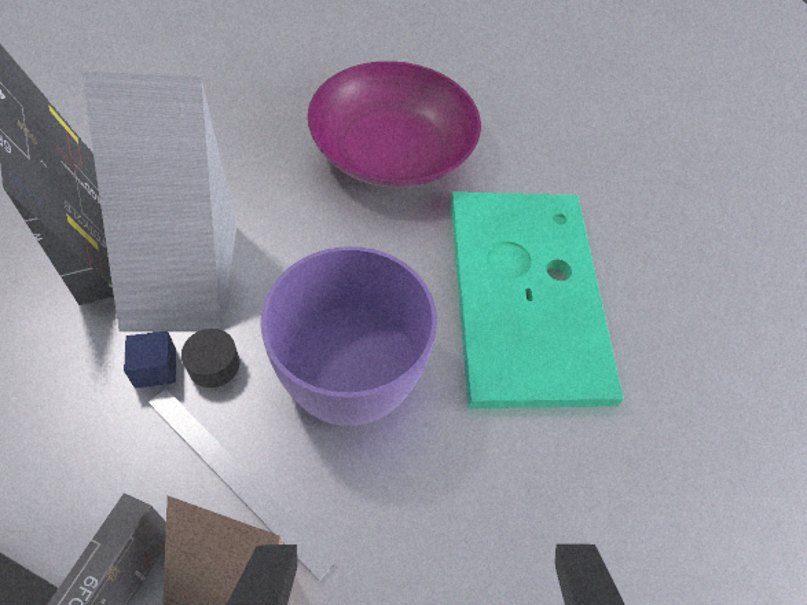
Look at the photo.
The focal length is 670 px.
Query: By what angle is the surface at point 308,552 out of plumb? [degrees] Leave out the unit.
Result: 90
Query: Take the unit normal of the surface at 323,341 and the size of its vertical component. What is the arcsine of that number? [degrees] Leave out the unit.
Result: 90
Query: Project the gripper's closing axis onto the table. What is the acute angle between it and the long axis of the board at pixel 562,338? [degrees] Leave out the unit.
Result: 87
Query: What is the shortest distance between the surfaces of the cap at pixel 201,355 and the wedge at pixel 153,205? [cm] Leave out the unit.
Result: 0.9
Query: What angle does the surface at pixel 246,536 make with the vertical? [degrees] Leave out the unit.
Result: 26
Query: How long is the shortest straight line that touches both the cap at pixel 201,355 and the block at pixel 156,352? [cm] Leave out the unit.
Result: 0.7
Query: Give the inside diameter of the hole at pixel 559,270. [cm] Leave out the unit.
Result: 2.0
